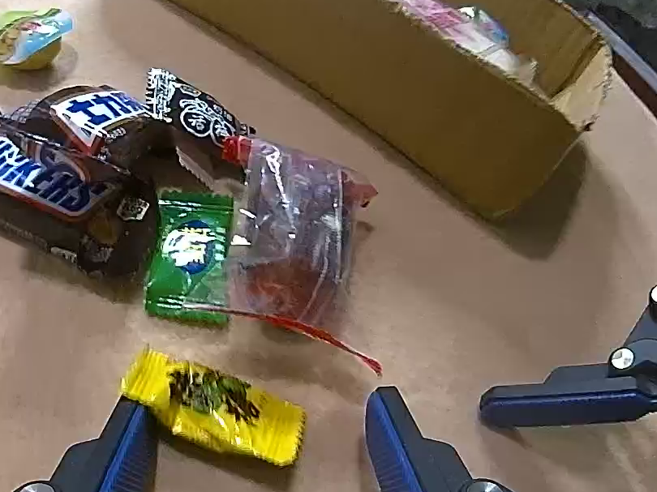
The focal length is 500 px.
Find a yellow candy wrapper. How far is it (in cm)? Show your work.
Location: (221, 412)
Endpoints: (125, 374), (300, 444)
Size in the image = √((300 − 125)² + (444 − 374)²) = 188 px
Physical size ≈ 4.8 cm
Depth = focal length × physical size / size in the image = 500 × 4.8 / 188 = 12.8 cm
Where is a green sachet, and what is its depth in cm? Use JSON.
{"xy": [184, 274], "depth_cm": 14.7}
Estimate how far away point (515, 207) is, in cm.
18.8
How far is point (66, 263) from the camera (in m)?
0.144
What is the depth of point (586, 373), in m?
0.127
